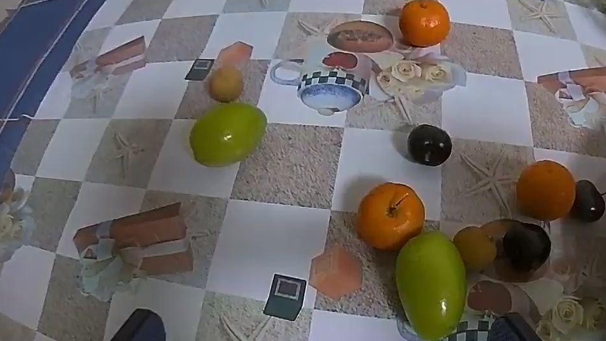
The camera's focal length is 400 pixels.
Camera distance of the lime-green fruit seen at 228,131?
0.239 metres
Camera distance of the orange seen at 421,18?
0.270 metres
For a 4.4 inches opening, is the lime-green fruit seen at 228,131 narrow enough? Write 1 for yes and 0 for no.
1
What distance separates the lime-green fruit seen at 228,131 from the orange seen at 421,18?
0.165 metres
